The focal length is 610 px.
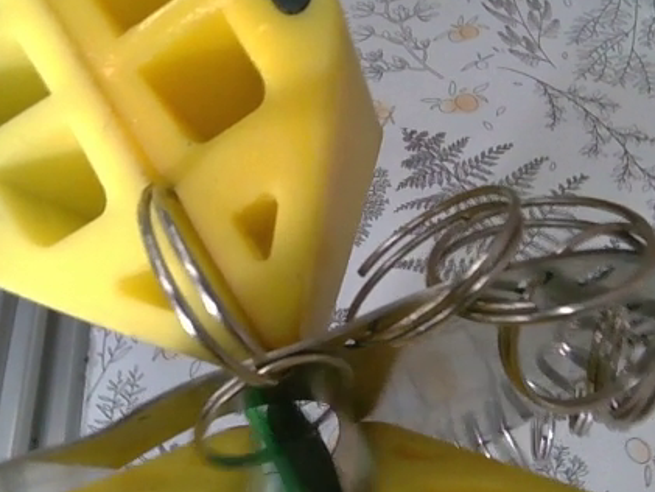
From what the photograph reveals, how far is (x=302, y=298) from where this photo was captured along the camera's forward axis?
0.06 meters

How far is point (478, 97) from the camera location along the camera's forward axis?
1.043 feet

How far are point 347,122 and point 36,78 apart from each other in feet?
0.11

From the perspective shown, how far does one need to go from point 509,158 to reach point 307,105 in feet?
0.82

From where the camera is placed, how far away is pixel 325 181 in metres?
0.06

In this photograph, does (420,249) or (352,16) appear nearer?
(420,249)

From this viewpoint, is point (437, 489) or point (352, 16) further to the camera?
point (352, 16)

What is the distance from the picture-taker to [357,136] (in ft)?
0.23

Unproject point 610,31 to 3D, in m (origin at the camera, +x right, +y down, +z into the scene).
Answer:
(0.156, -0.118, 0.334)

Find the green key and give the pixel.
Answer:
(307,464)

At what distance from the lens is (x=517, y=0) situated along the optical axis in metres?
0.36

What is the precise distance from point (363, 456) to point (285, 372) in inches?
0.76

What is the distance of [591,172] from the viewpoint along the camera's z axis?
283 millimetres

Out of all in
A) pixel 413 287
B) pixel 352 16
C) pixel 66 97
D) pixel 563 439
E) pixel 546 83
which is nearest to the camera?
pixel 66 97

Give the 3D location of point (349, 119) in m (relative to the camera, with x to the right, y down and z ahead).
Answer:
(0.002, -0.014, 0.066)

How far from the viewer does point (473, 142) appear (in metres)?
0.30

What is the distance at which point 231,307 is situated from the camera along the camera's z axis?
6.3 centimetres

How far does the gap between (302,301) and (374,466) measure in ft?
0.09
